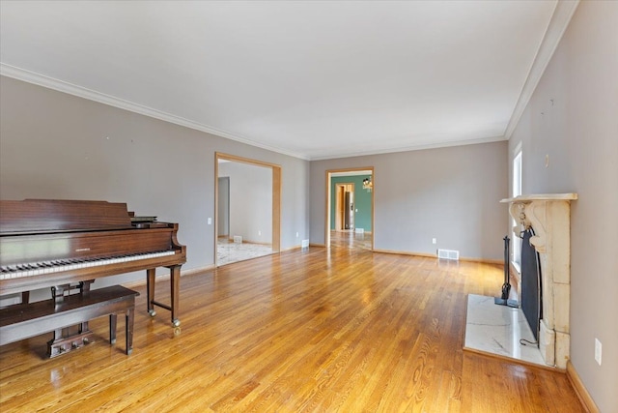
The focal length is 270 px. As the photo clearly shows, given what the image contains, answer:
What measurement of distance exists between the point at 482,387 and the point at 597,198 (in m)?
1.37

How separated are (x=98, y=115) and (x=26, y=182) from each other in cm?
115

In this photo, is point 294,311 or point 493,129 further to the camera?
point 493,129

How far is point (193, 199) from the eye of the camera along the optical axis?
15.7 feet

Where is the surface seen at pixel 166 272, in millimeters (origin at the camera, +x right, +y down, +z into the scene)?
(-2288, 1055, 4395)

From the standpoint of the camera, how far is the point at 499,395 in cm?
175

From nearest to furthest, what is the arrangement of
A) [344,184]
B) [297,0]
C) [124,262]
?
[297,0]
[124,262]
[344,184]

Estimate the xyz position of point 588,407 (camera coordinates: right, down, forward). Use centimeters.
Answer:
(163, 117, 160)

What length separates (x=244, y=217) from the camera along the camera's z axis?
8.58 metres

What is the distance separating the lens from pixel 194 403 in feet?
5.44

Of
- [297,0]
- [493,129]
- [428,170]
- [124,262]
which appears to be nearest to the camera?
[297,0]

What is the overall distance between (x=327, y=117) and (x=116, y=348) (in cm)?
385

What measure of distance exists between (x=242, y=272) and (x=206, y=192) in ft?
5.22

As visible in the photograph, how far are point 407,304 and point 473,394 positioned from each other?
1.59 m

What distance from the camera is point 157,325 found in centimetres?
273

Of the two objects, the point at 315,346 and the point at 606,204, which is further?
the point at 315,346

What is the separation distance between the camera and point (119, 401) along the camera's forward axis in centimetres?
167

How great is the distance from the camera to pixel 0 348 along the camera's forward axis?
2.26 metres

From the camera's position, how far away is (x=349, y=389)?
5.91 ft

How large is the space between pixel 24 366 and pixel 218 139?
4082mm

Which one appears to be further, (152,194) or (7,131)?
(152,194)

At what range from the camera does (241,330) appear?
2641mm

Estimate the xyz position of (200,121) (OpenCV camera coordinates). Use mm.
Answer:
(-1833, -1434, 4617)
